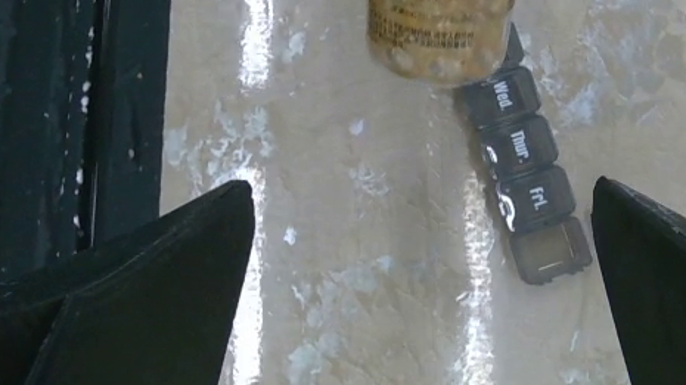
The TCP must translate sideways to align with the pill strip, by 56mm right.
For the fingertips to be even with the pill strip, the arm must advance 86mm.
